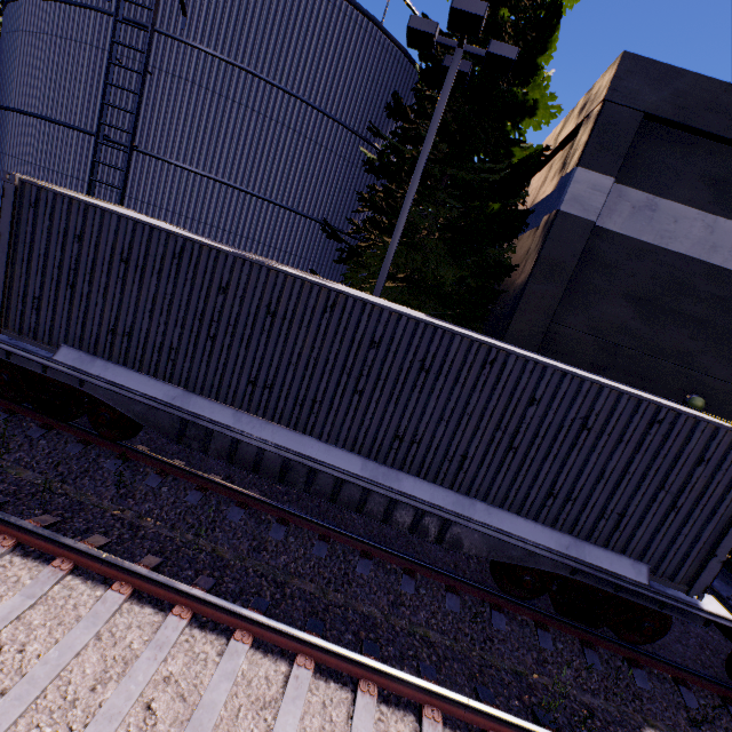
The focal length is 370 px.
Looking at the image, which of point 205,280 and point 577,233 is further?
point 577,233

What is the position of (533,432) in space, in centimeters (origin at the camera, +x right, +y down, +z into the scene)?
(253, 101, 554)

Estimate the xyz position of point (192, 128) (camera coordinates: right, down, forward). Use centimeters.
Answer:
(-506, -693, 1068)

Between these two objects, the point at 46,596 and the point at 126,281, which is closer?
the point at 46,596

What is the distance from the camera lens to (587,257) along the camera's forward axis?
30.3ft

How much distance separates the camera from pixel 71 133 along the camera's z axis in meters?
10.8

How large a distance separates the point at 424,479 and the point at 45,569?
495 cm

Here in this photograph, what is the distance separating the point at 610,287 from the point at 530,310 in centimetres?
206

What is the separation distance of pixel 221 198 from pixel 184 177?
1.12 metres

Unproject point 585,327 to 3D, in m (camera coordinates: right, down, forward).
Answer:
(5.72, -1.00, 9.56)

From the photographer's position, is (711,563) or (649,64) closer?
(711,563)

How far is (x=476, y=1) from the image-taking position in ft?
22.5

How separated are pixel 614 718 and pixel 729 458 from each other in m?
3.97

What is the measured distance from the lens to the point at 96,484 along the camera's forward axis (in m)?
5.92

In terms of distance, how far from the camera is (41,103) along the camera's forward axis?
10.9 m

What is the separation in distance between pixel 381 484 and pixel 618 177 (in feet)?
30.2

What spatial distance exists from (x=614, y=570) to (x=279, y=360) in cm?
605

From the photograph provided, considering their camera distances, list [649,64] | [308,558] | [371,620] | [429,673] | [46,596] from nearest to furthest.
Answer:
[46,596] < [429,673] < [371,620] < [308,558] < [649,64]

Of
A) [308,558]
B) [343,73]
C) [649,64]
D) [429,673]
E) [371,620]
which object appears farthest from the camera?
[343,73]

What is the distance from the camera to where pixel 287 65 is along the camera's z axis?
10805 mm

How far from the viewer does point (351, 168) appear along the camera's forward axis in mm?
12758

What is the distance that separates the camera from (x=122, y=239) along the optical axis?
5781 mm

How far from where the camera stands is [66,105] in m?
10.7
